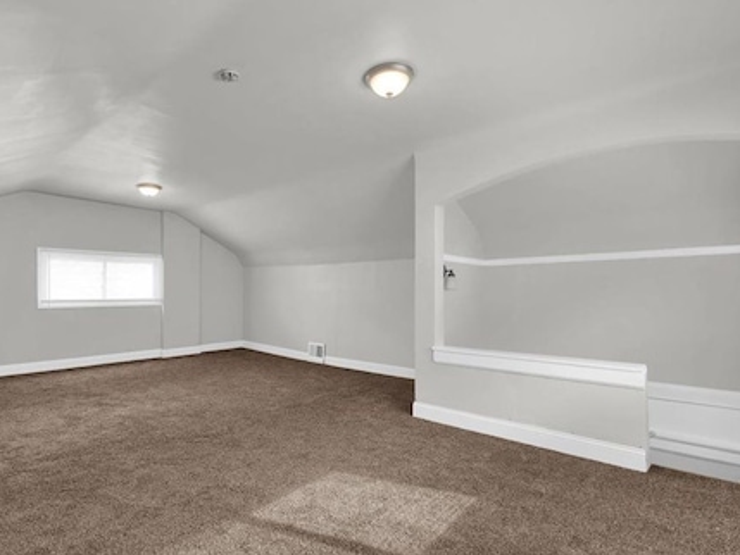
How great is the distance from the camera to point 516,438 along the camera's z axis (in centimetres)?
359

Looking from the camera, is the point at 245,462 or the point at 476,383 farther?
the point at 476,383

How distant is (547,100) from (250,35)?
2.07 m

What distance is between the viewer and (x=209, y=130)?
3.63 metres

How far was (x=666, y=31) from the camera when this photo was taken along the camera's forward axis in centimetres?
248

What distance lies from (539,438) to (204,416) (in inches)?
112

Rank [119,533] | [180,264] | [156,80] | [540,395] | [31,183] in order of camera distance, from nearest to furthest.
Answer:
[119,533], [156,80], [540,395], [31,183], [180,264]

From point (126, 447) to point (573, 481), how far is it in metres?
3.06

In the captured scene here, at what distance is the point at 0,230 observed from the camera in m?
5.55

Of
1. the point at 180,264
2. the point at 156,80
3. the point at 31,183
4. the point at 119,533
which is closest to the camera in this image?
the point at 119,533

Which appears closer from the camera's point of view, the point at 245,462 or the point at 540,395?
the point at 245,462

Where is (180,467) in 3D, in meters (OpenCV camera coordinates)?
(-1.26, 1.25, 2.85)

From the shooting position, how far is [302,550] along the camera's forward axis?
78.5 inches

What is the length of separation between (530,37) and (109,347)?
6845 millimetres

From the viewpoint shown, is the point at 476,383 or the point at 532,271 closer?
the point at 476,383

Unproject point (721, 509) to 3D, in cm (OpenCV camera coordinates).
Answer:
(185, 124, 260)

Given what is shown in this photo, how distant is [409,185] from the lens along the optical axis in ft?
15.8

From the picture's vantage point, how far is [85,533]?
204 cm

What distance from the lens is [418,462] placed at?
3.10 m

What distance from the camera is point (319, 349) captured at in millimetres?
7081

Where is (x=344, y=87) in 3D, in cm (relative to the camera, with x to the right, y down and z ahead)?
(-19, -126, 297)

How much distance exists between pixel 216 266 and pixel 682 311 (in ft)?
22.2

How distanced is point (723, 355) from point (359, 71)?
4.22m
